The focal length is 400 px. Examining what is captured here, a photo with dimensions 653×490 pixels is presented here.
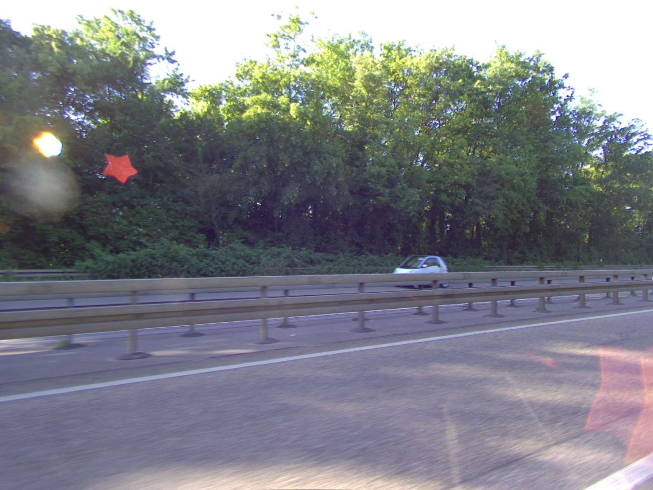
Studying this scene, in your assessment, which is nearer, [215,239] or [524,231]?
[215,239]

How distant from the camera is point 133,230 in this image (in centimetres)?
2026

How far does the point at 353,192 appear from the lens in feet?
91.2

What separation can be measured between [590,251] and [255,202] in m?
37.0

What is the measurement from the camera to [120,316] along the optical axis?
16.9 ft

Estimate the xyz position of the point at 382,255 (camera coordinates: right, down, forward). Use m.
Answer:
(3.65, 0.66, 26.62)

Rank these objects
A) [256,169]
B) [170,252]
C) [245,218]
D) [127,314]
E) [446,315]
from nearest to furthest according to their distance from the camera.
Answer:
[127,314]
[446,315]
[170,252]
[256,169]
[245,218]

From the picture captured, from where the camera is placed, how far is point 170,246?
1851 cm

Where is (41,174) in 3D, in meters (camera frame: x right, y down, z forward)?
(-13.27, -3.13, 18.24)

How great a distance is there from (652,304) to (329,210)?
745 inches

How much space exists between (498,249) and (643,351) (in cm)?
3309

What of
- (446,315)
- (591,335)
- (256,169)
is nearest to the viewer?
(591,335)

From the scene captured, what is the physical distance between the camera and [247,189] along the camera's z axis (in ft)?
76.6

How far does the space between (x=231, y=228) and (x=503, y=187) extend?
68.3 ft

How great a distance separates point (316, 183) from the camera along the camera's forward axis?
2651 centimetres

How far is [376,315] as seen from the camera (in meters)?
9.90

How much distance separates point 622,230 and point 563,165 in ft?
74.5

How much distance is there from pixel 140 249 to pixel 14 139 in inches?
266

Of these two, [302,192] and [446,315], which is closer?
[446,315]

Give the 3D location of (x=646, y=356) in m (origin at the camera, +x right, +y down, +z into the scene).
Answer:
(4.50, 1.51, 5.83)

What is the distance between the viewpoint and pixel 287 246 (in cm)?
2308

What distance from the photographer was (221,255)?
65.4 feet

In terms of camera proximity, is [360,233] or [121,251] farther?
[360,233]
